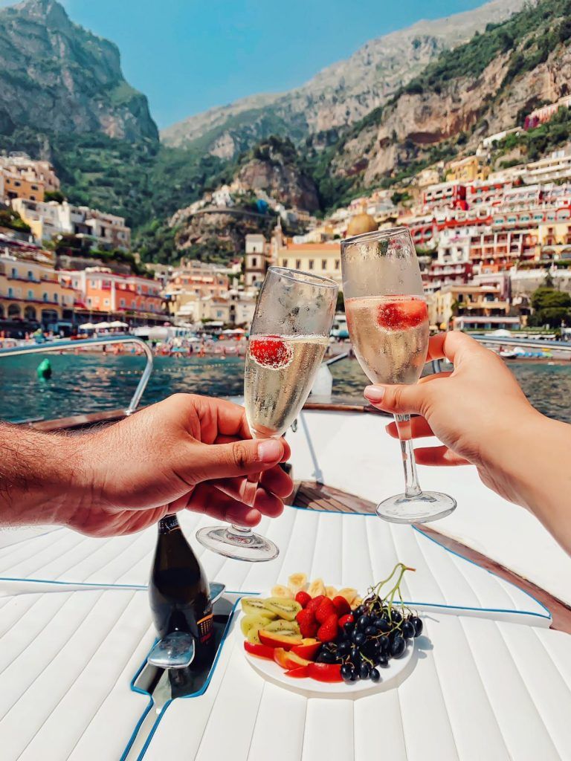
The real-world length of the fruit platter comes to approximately 0.25 m.
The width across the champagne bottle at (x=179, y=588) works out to 0.09 m.
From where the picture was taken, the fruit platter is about 0.83 m away.
